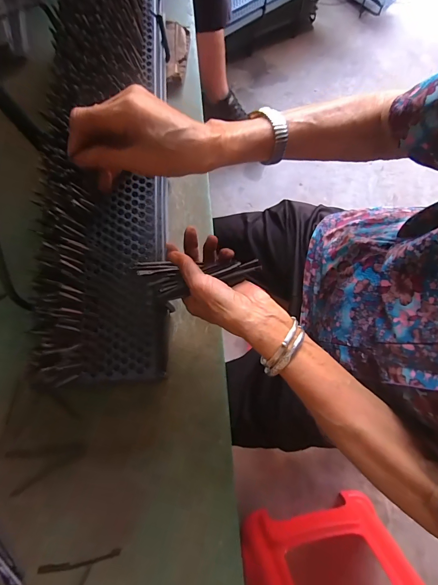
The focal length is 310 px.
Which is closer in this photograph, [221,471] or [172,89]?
[221,471]

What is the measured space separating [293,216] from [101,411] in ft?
1.420

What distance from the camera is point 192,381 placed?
0.425 m

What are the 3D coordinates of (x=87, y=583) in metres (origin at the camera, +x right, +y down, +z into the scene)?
(-0.155, 0.342, 0.396)

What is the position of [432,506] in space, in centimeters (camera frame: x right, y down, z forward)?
(18.3, 18.1, 27.3)

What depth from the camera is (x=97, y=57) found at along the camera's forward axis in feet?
1.292

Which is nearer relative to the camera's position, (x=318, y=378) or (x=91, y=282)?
(x=318, y=378)

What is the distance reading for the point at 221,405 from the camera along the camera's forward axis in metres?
0.429

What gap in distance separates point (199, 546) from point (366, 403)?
0.923ft

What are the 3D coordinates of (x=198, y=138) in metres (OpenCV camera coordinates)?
(-0.018, -0.142, 0.280)

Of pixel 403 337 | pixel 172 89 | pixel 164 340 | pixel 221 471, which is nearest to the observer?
pixel 403 337

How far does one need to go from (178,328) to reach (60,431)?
0.660 feet

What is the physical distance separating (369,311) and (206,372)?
223 mm

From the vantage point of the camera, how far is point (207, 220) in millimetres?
489

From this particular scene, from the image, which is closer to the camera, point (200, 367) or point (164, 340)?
point (164, 340)

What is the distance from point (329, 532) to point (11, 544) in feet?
2.425

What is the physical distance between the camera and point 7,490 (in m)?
0.416

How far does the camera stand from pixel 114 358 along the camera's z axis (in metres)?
0.367

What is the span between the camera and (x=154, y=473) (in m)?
0.417

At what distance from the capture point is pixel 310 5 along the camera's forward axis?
4.230 feet

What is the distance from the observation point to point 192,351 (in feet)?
1.450

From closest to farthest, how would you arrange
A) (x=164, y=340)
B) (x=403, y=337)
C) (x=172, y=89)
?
(x=403, y=337) < (x=164, y=340) < (x=172, y=89)

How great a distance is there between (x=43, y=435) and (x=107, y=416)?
0.286 feet
